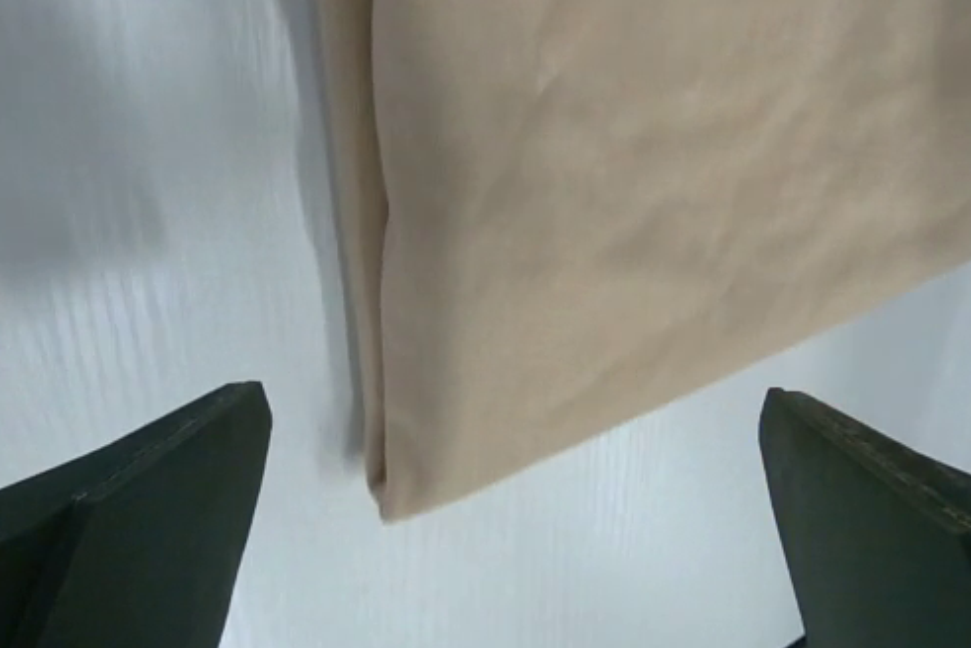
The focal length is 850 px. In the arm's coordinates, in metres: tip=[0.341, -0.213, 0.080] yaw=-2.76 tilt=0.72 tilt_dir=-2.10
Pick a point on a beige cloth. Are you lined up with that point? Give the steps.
Beige cloth: at (681, 44)
Spot straight below the gripper: (354, 274)
Offset right in the picture ≈ 0.098 m
Offset up in the picture ≈ 0.043 m
Picture right, in the arm's axes = (cos(yaw), sin(yaw)) = (cos(-2.76), sin(-2.76)) = (-0.928, -0.372)
Picture up, in the arm's axes = (-sin(yaw), cos(yaw)) = (0.372, -0.928)
Move = offset right × picture right + offset up × picture up = 0.098 × (-0.928, -0.372) + 0.043 × (0.372, -0.928) = (-0.075, -0.076) m
Target = tip + move = (0.341, -0.213) + (-0.075, -0.076) = (0.266, -0.289) m
Length of the move = √((-0.075)² + (-0.076)²) = 0.107 m
Lined up (within 0.02 m)? 0.107 ≥ 0.02, so no
